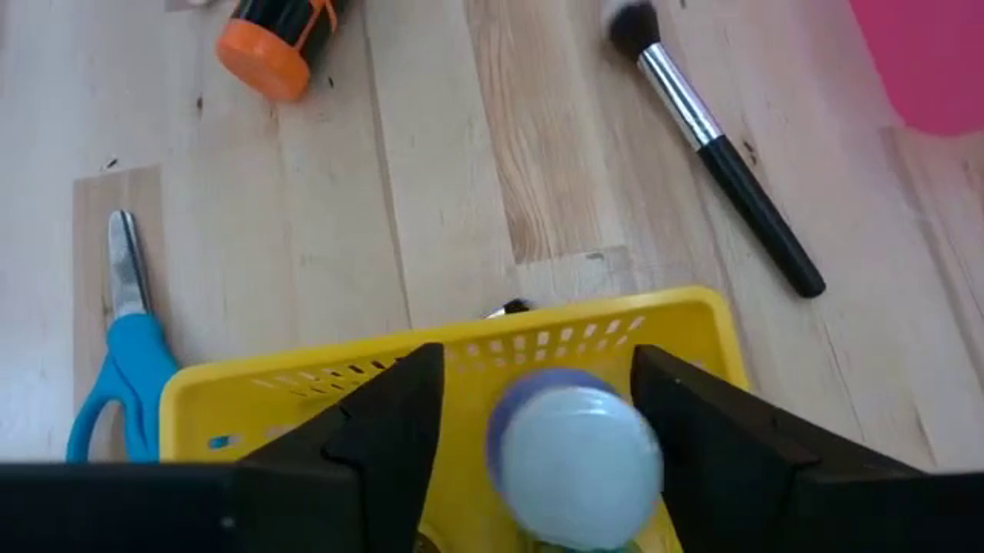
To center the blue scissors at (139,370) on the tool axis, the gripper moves 0.141 meters left and 0.040 meters down.
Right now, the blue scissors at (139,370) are 0.160 meters from the gripper tips.
